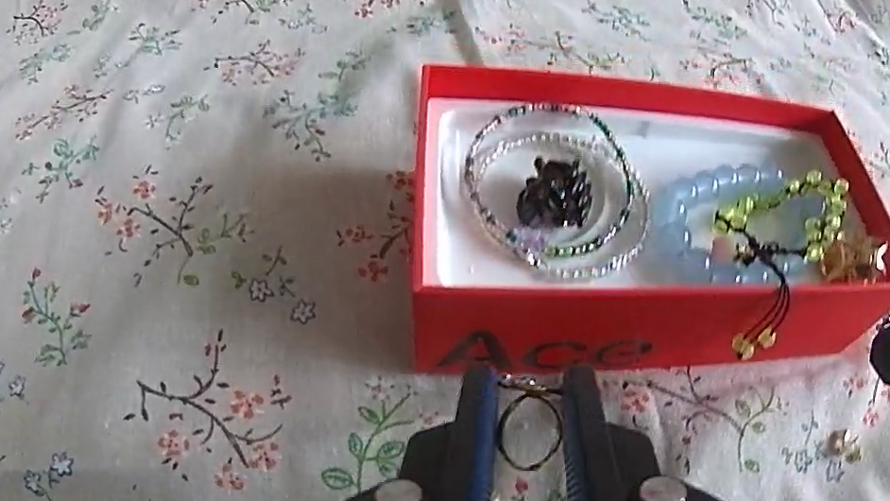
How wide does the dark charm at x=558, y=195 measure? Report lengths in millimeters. 22 millimeters
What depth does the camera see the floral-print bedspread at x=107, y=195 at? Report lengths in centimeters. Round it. The depth is 20 centimeters.
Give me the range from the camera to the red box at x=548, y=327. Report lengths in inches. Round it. Estimated at 7 inches.
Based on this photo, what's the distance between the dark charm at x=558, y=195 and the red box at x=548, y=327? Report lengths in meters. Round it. 0.04 meters
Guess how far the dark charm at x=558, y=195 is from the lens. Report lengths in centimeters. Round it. About 18 centimeters from the camera.
